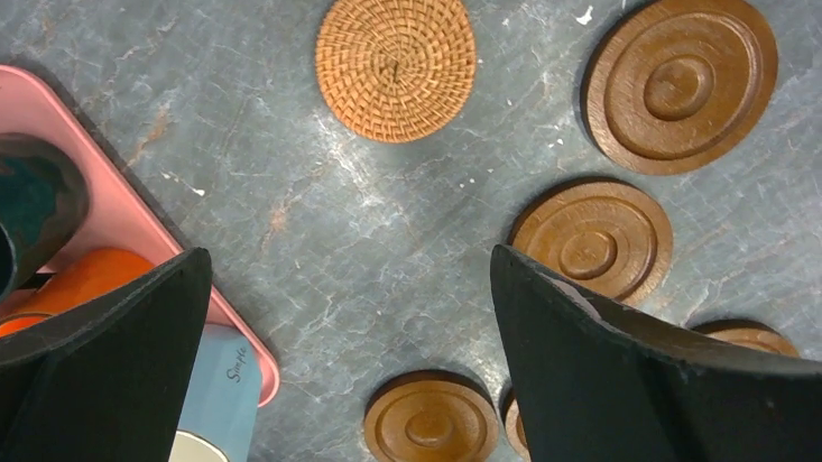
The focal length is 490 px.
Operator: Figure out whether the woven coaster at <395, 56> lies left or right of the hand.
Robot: right
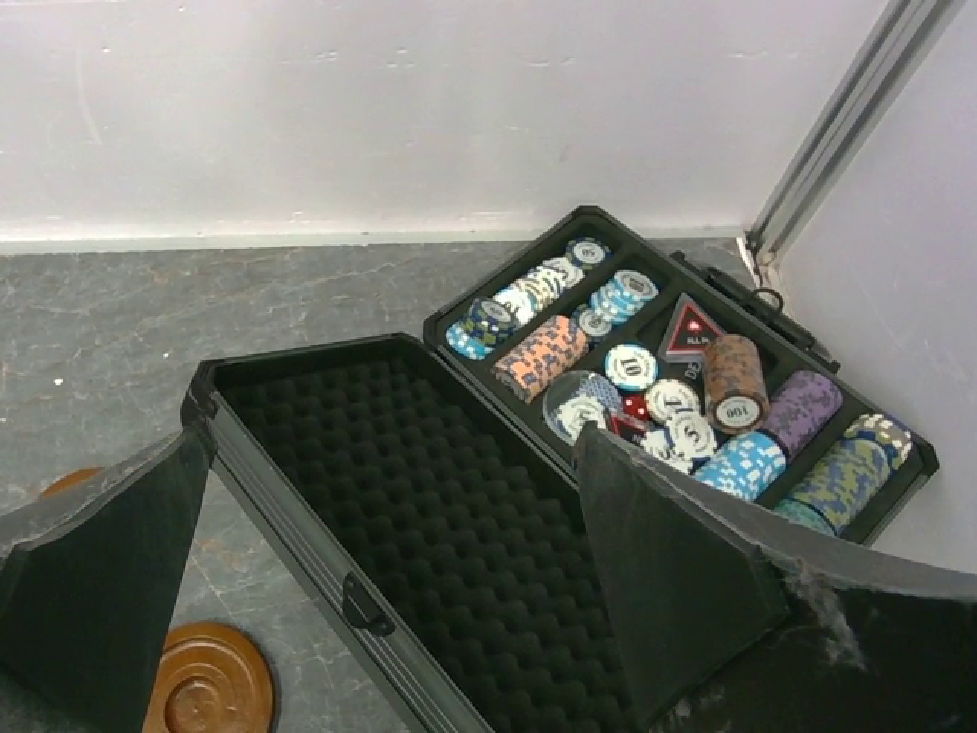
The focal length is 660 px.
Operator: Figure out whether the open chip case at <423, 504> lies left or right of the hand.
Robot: right
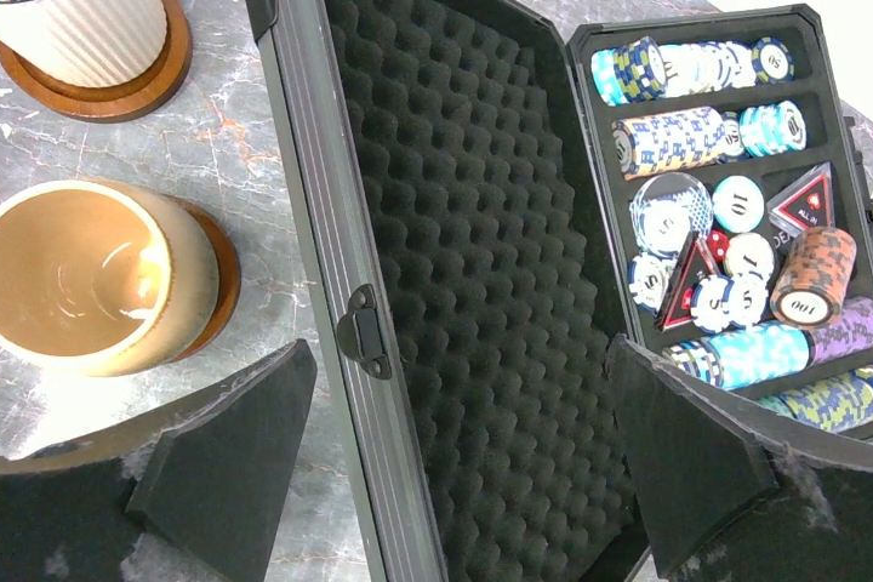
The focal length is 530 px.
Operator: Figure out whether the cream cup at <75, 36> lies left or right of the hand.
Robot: left
